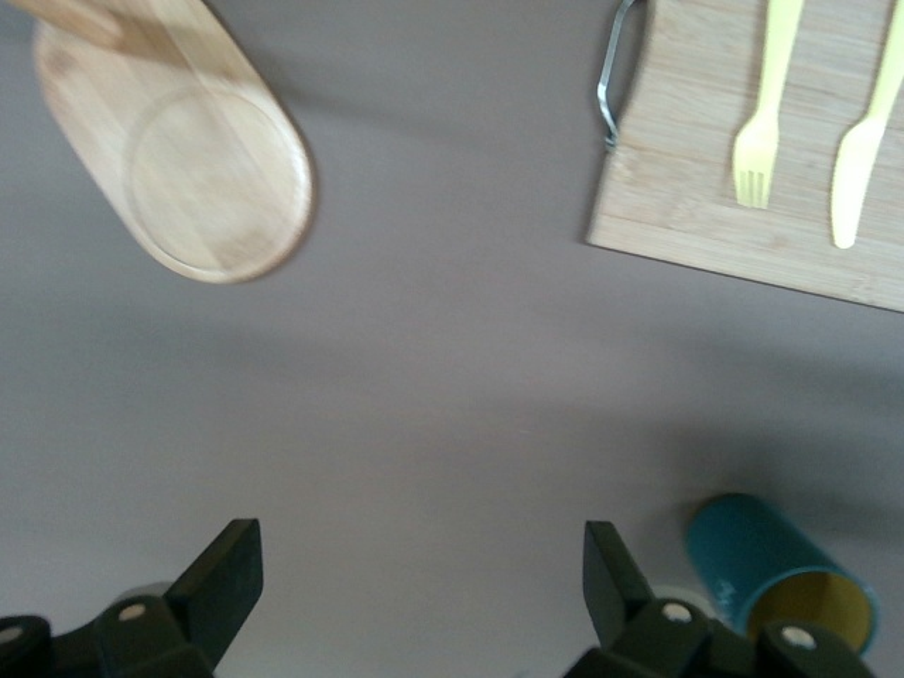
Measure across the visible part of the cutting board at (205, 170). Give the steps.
Real size ≈ 17.4 cm
Edges: (118, 41), (271, 267)
Apparent size = √((271 − 118)² + (267 − 41)²) = 273 px
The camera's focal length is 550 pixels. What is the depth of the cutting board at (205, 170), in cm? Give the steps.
Distance from the camera = focal length × real size / apparent size = 550 × 17.4 / 273 = 35.1 cm
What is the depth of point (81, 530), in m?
0.445
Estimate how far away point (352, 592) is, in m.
0.447
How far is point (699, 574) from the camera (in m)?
0.396
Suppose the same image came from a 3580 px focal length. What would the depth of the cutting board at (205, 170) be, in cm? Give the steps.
Distance from the camera = focal length × real size / apparent size = 3580 × 17.4 / 273 = 228.2 cm
